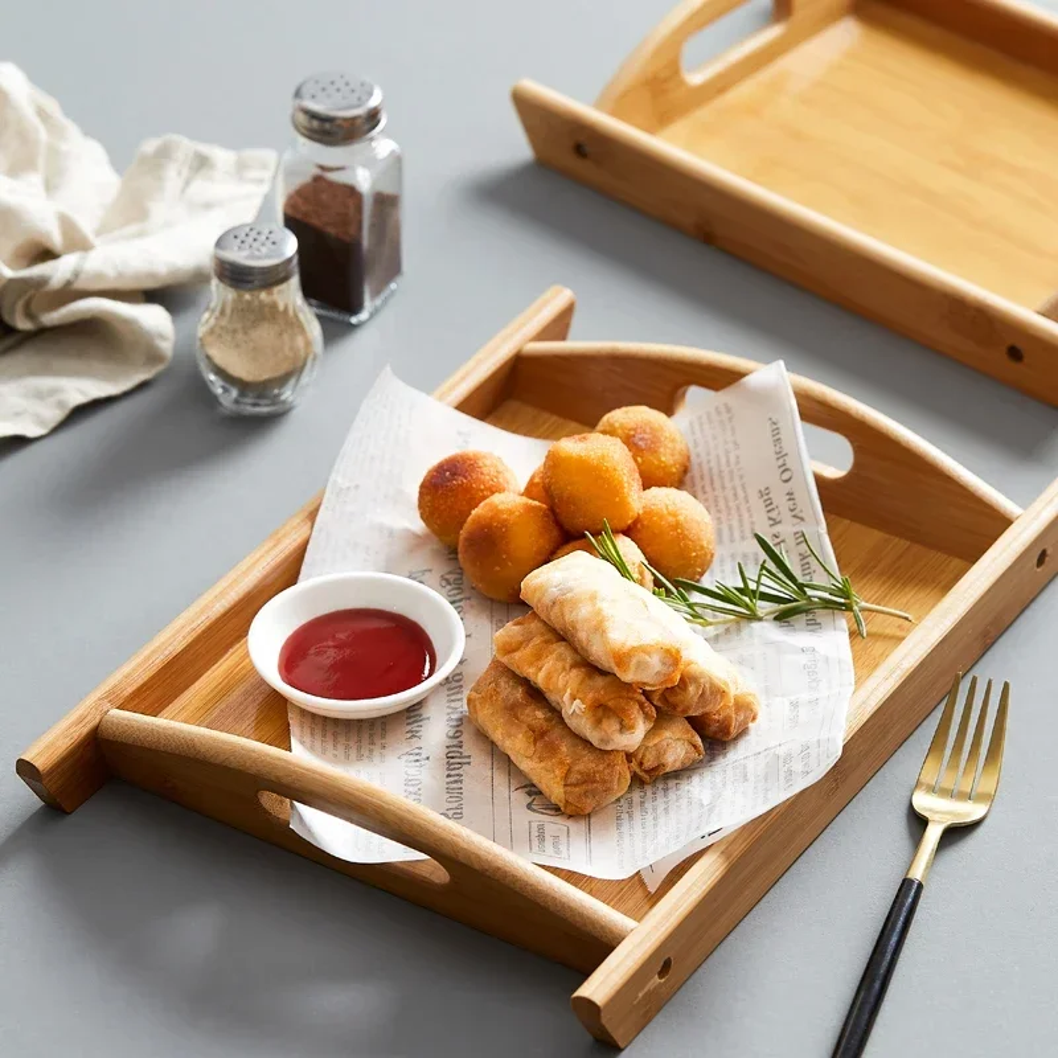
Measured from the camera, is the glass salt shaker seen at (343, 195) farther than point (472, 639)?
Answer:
yes
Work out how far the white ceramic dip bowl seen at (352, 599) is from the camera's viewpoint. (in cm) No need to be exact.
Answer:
92 centimetres
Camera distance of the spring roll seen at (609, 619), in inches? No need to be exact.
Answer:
33 inches
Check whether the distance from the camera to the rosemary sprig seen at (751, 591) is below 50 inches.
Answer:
yes
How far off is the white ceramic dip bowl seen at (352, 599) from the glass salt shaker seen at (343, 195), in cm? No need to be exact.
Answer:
22 centimetres
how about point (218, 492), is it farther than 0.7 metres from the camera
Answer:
yes
